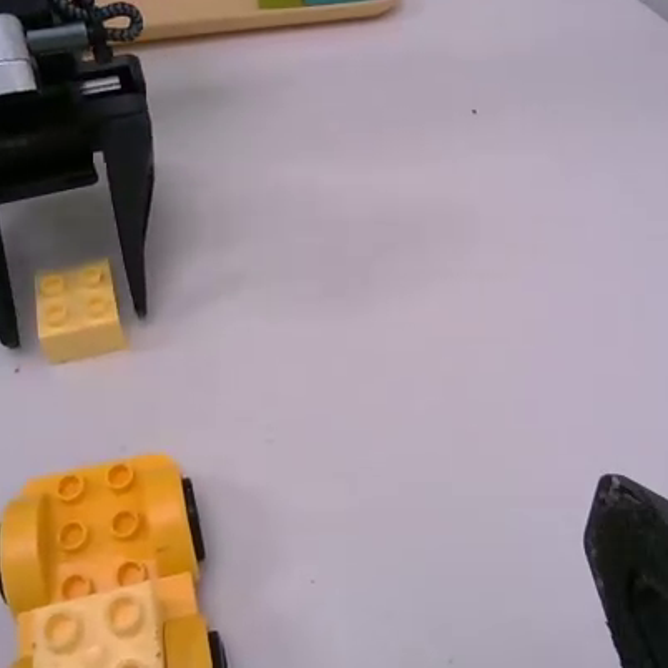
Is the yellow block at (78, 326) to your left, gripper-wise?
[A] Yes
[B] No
A
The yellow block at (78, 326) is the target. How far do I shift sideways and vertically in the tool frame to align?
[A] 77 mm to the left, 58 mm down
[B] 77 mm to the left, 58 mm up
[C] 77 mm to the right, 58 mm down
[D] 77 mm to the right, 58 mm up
A
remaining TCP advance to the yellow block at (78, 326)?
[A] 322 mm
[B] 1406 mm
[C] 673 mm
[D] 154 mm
D
